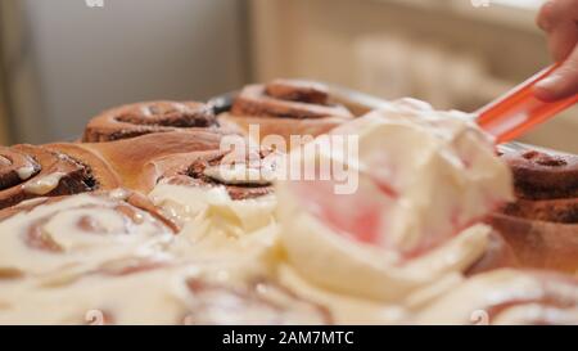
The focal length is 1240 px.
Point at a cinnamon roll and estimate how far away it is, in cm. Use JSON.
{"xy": [153, 121], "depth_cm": 62.5}
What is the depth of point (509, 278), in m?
0.44
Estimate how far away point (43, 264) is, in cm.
46.8
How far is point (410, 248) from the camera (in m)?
0.44
